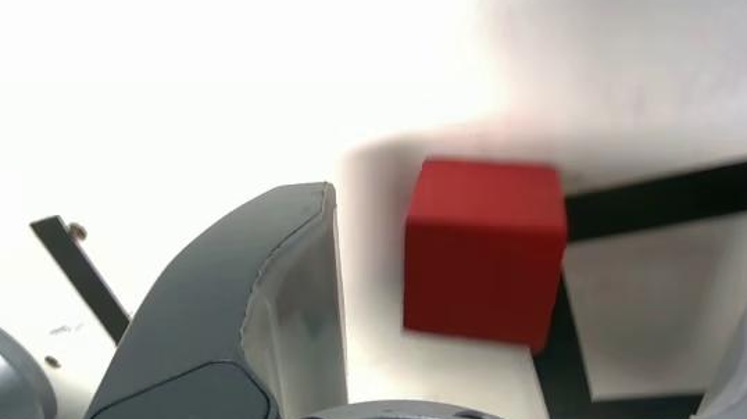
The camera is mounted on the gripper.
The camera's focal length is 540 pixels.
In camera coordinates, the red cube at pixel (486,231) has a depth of 13 centimetres.
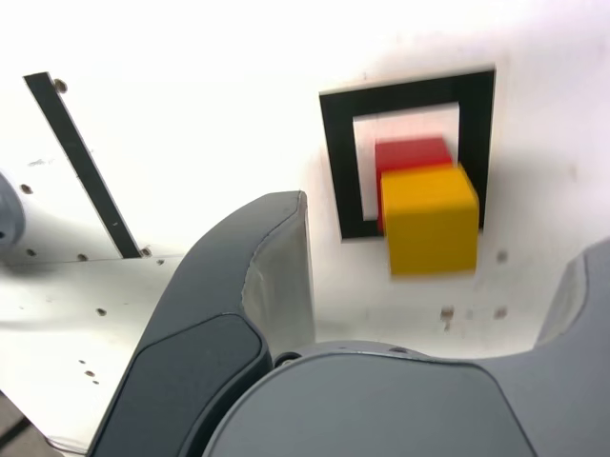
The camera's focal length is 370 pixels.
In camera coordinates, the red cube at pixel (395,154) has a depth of 21 centimetres.
